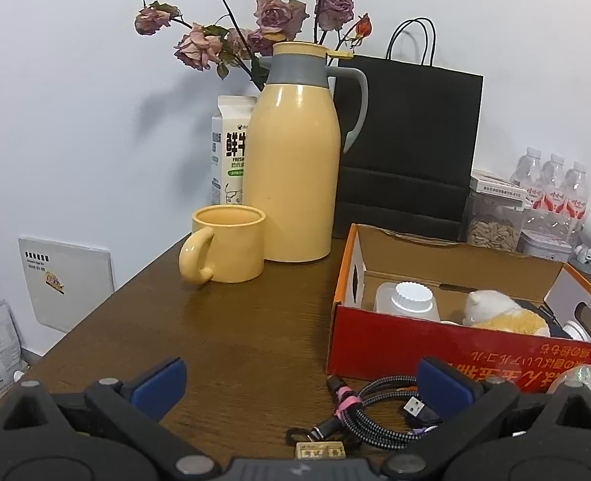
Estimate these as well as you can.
Ranking the black paper bag at pixel column 406, row 140 and the yellow mug at pixel column 227, row 249 by distance from the camera, which comes out farther?
The black paper bag.

Estimate how far the black paper bag at pixel column 406, row 140 lies from the white-capped plastic bottle at pixel column 406, row 303 in the physical scene. Roughly is fine.
About 0.36 meters.

For this image, determine the depth of the yellow flask at pixel column 295, row 165. Roughly is fine.
About 0.47 meters.

Which is the more distant of the spot at pixel column 403, row 212 and the white-capped plastic bottle at pixel column 406, row 303?
The spot at pixel column 403, row 212.

Need depth of the milk carton at pixel column 230, row 150 from the camera. Roughly is fine.
About 0.56 meters.

depth of the spot at pixel column 154, row 187
Roughly is fine.
About 0.81 meters.

Report the depth value at the spot at pixel column 190, row 64. Roughly is fine.
About 0.49 meters.

